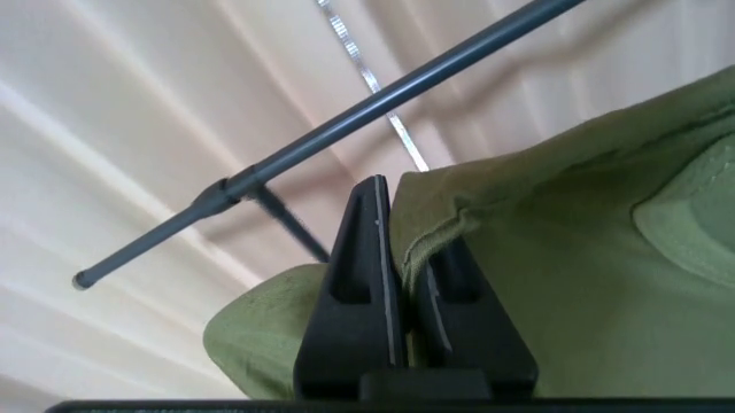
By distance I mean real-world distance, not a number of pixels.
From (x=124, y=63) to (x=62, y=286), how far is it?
21.43 inches

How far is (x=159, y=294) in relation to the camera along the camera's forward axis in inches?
32.39

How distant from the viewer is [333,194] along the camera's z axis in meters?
0.703

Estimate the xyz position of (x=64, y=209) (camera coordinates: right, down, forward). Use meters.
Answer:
(-0.514, 0.004, 0.644)

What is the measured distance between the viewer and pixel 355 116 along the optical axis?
384 mm

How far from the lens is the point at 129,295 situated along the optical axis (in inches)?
32.17

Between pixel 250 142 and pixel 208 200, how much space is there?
0.573 feet

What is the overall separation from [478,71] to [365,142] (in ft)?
0.663

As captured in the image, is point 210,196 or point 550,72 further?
point 550,72

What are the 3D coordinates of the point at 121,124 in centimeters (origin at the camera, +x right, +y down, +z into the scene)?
(-35.5, -12.1, 54.8)

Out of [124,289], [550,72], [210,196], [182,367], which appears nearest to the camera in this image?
[210,196]

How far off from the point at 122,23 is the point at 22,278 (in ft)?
1.960

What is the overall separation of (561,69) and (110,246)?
839mm

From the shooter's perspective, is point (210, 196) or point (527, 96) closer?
point (210, 196)

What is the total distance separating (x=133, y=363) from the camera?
0.996m

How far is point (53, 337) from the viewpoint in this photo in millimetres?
860

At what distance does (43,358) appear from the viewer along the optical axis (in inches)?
35.27

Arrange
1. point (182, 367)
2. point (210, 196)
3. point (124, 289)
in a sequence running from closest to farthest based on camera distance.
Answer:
point (210, 196)
point (124, 289)
point (182, 367)

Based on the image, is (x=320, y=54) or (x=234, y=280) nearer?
(x=320, y=54)

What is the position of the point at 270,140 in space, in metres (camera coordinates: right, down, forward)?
(-0.148, -0.105, 0.594)

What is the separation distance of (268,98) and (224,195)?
19.7 centimetres

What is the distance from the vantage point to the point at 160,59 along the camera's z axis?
0.496 m

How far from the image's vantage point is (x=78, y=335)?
0.879 m
